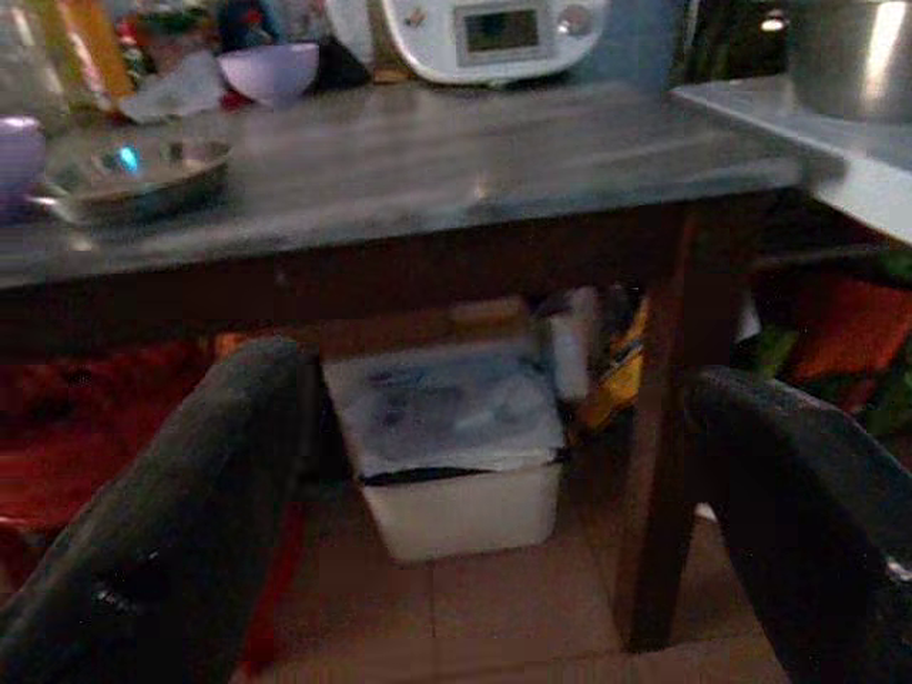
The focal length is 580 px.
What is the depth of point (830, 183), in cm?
45.0
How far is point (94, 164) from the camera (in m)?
0.496
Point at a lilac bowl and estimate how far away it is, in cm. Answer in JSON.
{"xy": [271, 74], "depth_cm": 78.5}
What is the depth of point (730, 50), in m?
0.876
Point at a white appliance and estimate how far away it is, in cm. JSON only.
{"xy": [453, 42], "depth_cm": 72.4}
